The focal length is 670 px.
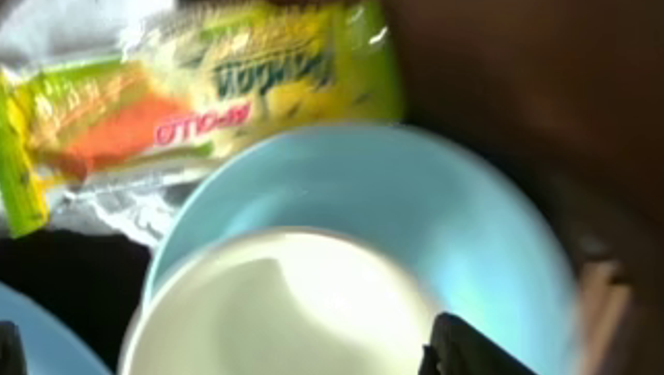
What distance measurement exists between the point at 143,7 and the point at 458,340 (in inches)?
6.65

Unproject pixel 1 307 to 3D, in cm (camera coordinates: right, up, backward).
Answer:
(-10.1, -3.7, -19.5)

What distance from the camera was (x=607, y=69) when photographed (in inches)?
10.40

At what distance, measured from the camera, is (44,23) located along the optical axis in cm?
22.3

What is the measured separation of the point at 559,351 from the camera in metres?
0.20

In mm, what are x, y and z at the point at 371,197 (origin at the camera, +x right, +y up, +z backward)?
(12, -3, -223)

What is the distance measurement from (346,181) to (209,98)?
5.2cm

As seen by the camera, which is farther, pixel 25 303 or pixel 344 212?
pixel 344 212

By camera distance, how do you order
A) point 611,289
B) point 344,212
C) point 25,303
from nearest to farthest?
point 25,303 < point 344,212 < point 611,289

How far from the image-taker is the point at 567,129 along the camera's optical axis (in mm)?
261

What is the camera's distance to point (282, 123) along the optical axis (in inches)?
8.81

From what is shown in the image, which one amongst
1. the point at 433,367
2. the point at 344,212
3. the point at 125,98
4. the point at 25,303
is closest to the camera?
the point at 433,367

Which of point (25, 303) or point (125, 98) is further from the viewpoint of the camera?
point (125, 98)

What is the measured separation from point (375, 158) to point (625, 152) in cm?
10.5

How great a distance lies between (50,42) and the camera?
0.22m

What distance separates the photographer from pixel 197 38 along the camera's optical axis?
20.8 cm

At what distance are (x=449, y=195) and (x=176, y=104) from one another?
0.295 feet

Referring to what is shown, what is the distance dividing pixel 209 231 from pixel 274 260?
0.06 metres

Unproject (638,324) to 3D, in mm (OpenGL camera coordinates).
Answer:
(102, -45, -253)

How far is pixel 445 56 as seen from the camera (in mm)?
259

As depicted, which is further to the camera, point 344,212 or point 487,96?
point 487,96

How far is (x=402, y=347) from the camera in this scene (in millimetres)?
156
